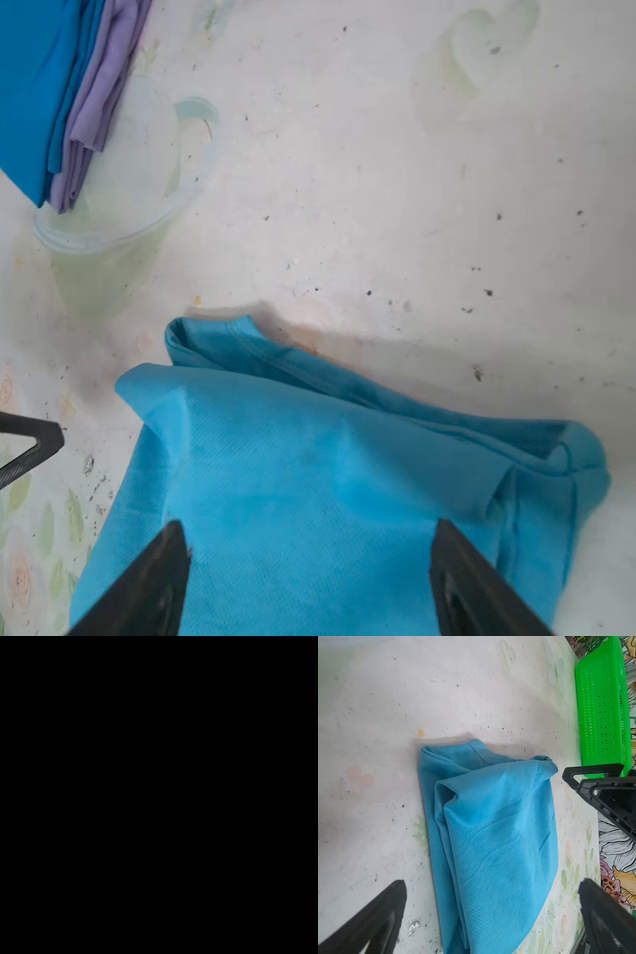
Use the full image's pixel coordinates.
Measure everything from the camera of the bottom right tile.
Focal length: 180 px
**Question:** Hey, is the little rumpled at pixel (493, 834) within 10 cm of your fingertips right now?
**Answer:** Yes

